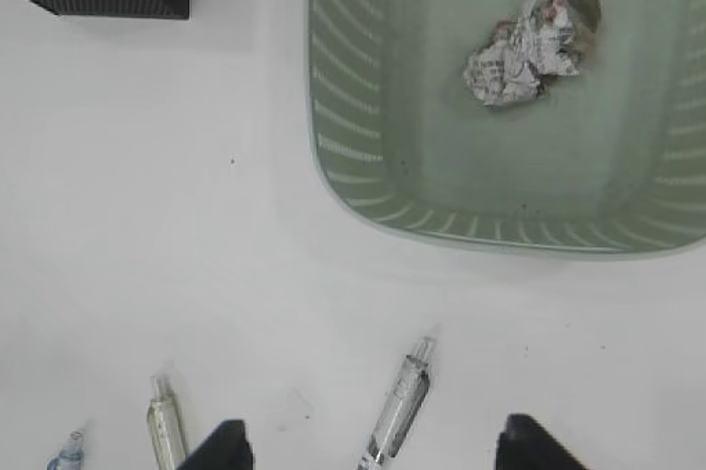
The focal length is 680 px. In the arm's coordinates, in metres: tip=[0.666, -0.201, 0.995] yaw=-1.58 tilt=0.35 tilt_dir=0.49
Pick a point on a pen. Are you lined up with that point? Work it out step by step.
Pen: pixel (411, 386)
Where the gripper would land: (434, 294)
Offset right in the picture ≈ -0.010 m
Offset up in the picture ≈ -0.042 m
Picture right, in the arm's axes = (cos(yaw), sin(yaw)) = (cos(-1.58), sin(-1.58)) = (-0.009, -1.000)
Picture up, in the arm's axes = (-sin(yaw), cos(yaw)) = (1.000, -0.009)
Move = offset right * picture right + offset up * picture up = -0.010 * (-0.009, -1.000) + (-0.042) * (1.000, -0.009) = (-0.042, 0.010) m
Target = tip + move = (0.666, -0.201) + (-0.042, 0.010) = (0.624, -0.191) m
Distance to move = sqrt((-0.042)^2 + 0.010^2) = 0.043 m
Lined up (within 0.02 m)? 0.043 >= 0.02, so no
